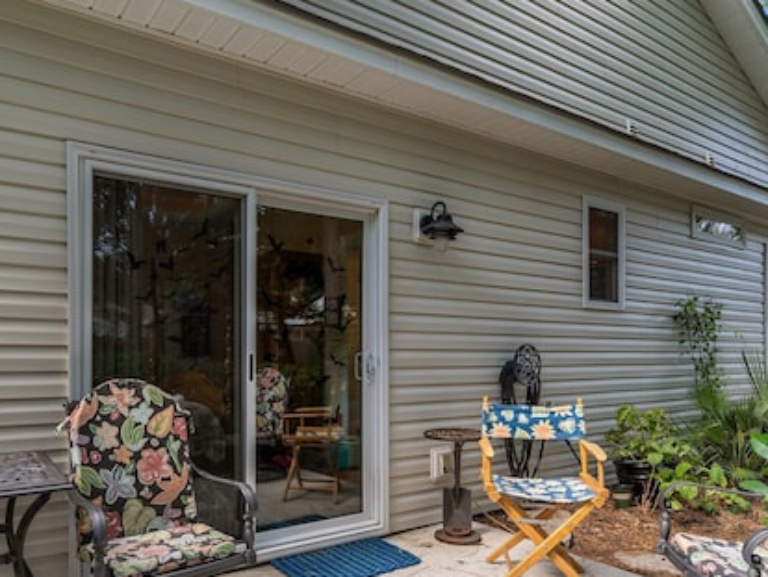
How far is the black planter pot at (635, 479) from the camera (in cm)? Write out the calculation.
Edges: (637, 458), (637, 502)
Physical span ≈ 35.9 cm
Span in pixels = 502 - 458 = 44 px
Focal length ≈ 580 px
Depth = focal length × physical span / span in pixels = 580 × 35.9 / 44 = 473.2 cm
